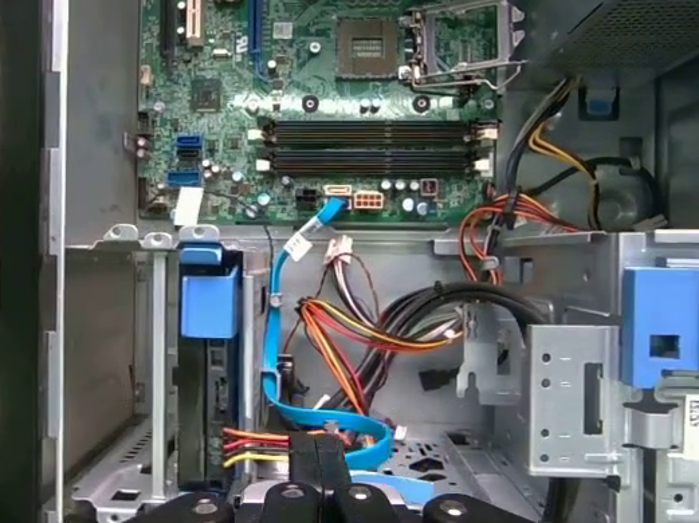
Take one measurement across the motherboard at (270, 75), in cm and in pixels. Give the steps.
Physical span ≈ 24.3 cm
Endpoints: (140, 75), (495, 75)
Span in pixels = 495 - 140 = 355 px
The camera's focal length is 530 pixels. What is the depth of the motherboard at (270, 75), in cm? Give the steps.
Depth = focal length × physical span / span in pixels = 530 × 24.3 / 355 = 36.3 cm
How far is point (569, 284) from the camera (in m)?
0.25
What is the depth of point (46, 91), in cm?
22.2
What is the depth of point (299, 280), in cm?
37.7
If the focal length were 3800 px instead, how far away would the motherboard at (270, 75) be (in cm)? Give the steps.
Depth = focal length × physical span / span in pixels = 3800 × 24.3 / 355 = 260.1 cm
